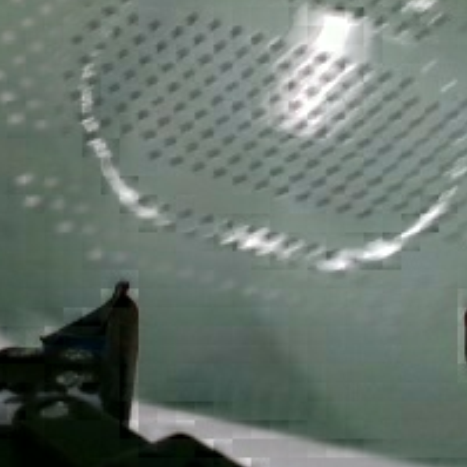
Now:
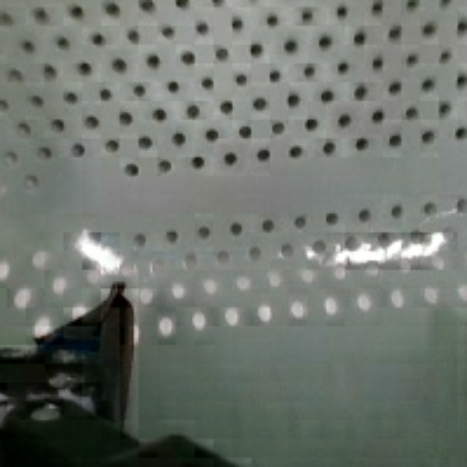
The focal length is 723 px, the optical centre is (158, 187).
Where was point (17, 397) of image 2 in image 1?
on the gripper
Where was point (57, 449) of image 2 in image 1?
on the gripper
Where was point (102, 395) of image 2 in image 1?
on the gripper
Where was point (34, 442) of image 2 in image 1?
on the gripper
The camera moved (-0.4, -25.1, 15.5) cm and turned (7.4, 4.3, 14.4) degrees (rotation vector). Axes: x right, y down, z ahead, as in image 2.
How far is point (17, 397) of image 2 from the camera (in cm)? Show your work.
In image 1: it moves with the camera, so can't triangulate
Depth ≈ 10.6 cm
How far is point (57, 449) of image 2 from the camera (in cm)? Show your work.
In image 1: it moves with the camera, so can't triangulate
Depth ≈ 9.4 cm
